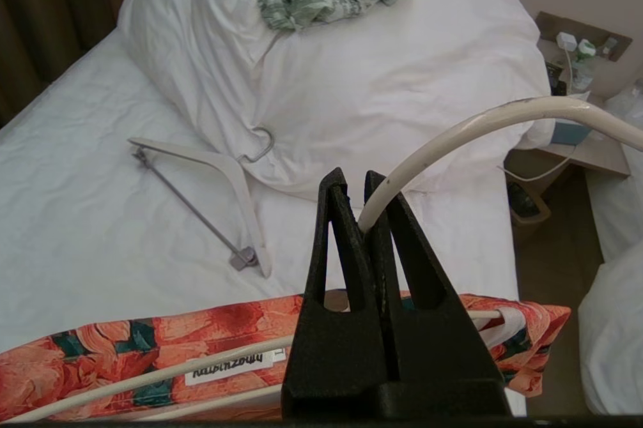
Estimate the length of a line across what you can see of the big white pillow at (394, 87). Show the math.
Real size: about 96.4 cm
Opposite edges: (156, 84), (548, 89)
Apparent size = sqrt((548 - 156)^2 + (89 - 84)^2) = 392 px
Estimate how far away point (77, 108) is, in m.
0.980
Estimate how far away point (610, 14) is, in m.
1.331
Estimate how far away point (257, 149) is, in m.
0.902
